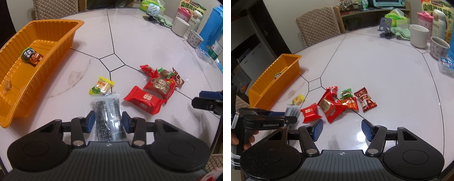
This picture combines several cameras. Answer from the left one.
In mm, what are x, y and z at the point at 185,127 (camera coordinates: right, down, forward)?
(173, 88, 175)

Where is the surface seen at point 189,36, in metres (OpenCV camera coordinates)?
(0.408, -0.261, 0.353)

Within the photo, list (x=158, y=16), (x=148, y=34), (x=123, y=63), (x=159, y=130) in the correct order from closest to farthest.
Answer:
(x=159, y=130) < (x=123, y=63) < (x=148, y=34) < (x=158, y=16)

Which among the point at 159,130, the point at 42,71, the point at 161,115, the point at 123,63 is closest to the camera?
the point at 159,130

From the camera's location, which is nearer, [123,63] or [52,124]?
[52,124]

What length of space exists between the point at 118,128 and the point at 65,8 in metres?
1.088

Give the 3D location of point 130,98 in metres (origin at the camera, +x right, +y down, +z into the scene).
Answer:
(0.037, 0.019, 0.180)

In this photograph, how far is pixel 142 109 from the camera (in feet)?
0.618

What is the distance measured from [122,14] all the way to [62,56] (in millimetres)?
387

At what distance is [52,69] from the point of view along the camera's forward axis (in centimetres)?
20.6

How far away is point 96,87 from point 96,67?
6.1 cm

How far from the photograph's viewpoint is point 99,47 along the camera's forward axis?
262 mm

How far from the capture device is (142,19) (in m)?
0.426

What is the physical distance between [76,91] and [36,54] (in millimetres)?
138

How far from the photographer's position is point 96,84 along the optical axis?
19.1 cm

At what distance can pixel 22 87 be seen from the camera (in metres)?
0.110

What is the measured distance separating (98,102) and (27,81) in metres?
0.115

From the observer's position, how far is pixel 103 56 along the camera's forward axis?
24.7 cm

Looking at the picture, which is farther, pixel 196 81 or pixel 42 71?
pixel 196 81

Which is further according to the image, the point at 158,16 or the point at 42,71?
the point at 158,16

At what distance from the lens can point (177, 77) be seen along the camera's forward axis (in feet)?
0.733

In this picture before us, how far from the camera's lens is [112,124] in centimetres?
14.5

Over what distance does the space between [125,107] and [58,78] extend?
0.151 meters
